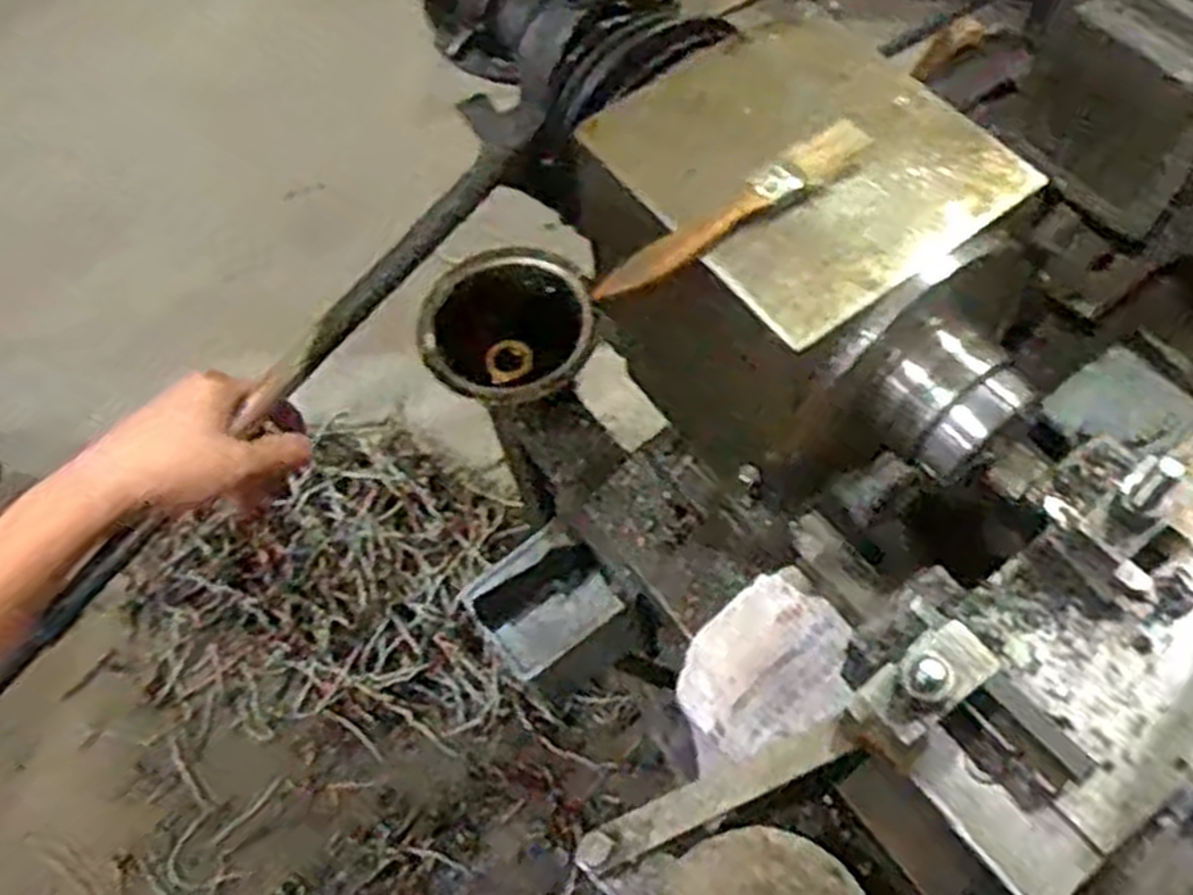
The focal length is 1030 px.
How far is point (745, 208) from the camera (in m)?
0.470
